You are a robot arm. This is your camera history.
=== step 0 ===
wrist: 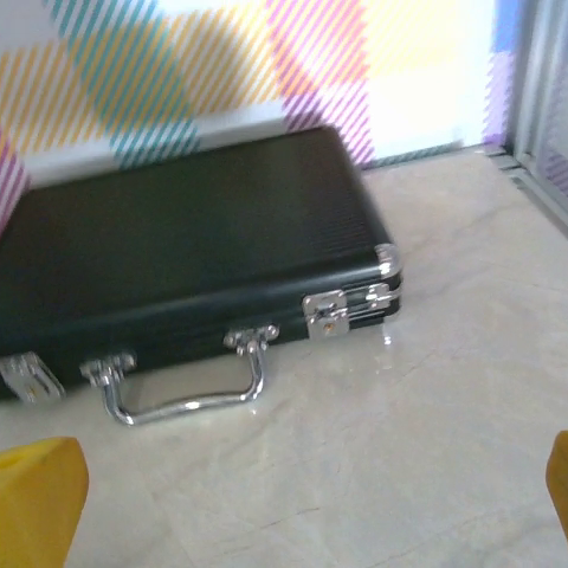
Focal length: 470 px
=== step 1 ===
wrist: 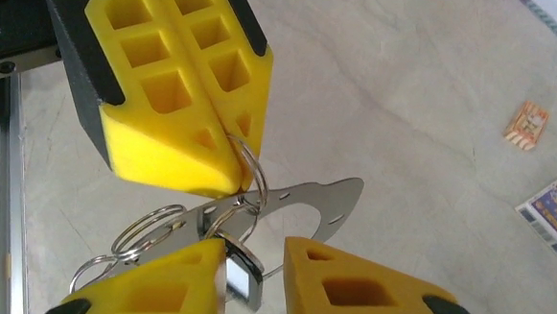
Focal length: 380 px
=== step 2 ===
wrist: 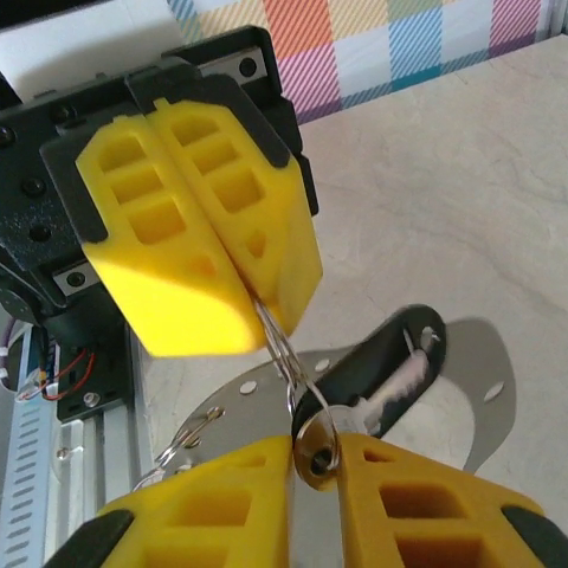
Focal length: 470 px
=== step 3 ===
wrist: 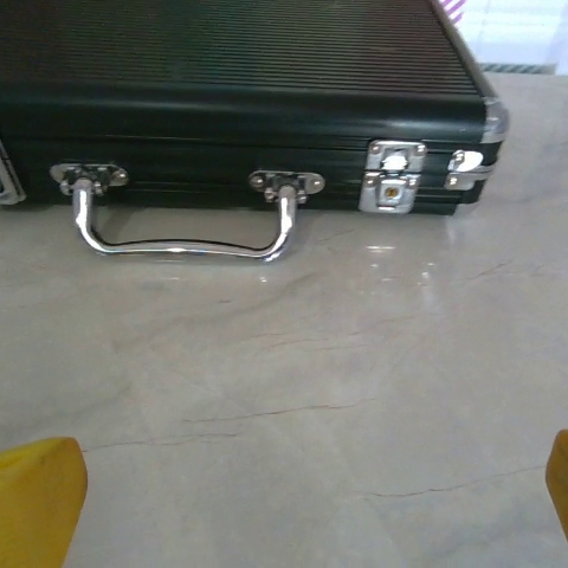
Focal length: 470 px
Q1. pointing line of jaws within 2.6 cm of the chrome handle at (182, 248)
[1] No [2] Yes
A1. 1

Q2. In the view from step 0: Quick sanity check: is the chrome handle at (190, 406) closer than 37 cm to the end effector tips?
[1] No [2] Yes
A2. 2

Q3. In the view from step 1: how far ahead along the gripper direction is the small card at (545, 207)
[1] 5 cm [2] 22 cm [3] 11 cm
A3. 2

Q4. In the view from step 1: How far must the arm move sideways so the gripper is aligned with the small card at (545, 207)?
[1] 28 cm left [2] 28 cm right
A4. 2

